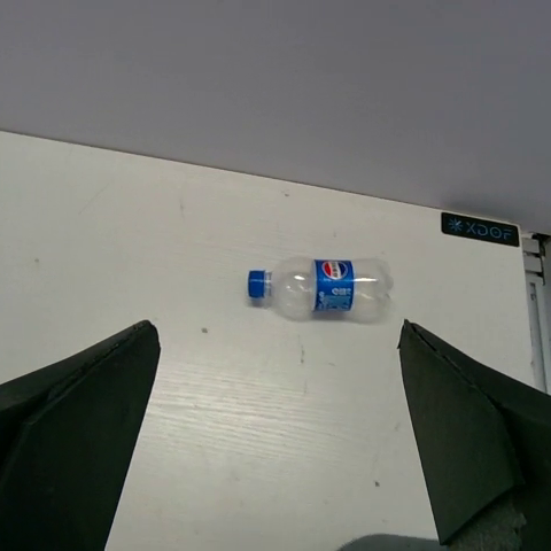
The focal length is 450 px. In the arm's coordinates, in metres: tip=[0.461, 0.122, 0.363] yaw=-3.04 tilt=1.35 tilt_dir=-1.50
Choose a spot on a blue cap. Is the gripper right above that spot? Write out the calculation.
Blue cap: at (257, 276)
Where the gripper would land: (254, 446)
Error right in the image ≈ -0.006 m
Error up in the image ≈ 0.170 m
Image right, in the arm's axes = (cos(yaw), sin(yaw)) = (cos(-3.04), sin(-3.04)) = (-0.995, -0.101)
Image up, in the arm's axes = (-sin(yaw), cos(yaw)) = (0.101, -0.995)
Move = error right · image right + error up · image up = -0.006 · (-0.995, -0.101) + 0.170 · (0.101, -0.995) = (0.023, -0.169) m
Target = tip + move = (0.461, 0.122) + (0.023, -0.169) = (0.484, -0.047) m
Distance to move = √(0.023² + (-0.169)²) = 0.171 m
Lined up (within 0.02 m)? 0.171 ≥ 0.02, so no
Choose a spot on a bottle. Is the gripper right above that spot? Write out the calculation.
Bottle: at (303, 287)
Where the gripper would land: (254, 446)
Error right in the image ≈ 0.044 m
Error up in the image ≈ 0.157 m
Image right, in the arm's axes = (cos(yaw), sin(yaw)) = (cos(-3.04), sin(-3.04)) = (-0.995, -0.101)
Image up, in the arm's axes = (-sin(yaw), cos(yaw)) = (0.101, -0.995)
Move = error right · image right + error up · image up = 0.044 · (-0.995, -0.101) + 0.157 · (0.101, -0.995) = (-0.028, -0.161) m
Target = tip + move = (0.461, 0.122) + (-0.028, -0.161) = (0.433, -0.039) m
Distance to move = √((-0.028)² + (-0.161)²) = 0.163 m
Lined up (within 0.02 m)? 0.163 ≥ 0.02, so no
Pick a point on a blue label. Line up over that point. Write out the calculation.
Blue label: at (334, 295)
Where the gripper would land: (254, 446)
Error right in the image ≈ 0.076 m
Error up in the image ≈ 0.148 m
Image right, in the arm's axes = (cos(yaw), sin(yaw)) = (cos(-3.04), sin(-3.04)) = (-0.995, -0.101)
Image up, in the arm's axes = (-sin(yaw), cos(yaw)) = (0.101, -0.995)
Move = error right · image right + error up · image up = 0.076 · (-0.995, -0.101) + 0.148 · (0.101, -0.995) = (-0.061, -0.155) m
Target = tip + move = (0.461, 0.122) + (-0.061, -0.155) = (0.400, -0.033) m
Distance to move = √((-0.061)² + (-0.155)²) = 0.167 m
Lined up before moving (within 0.02 m)? 0.167 ≥ 0.02, so no
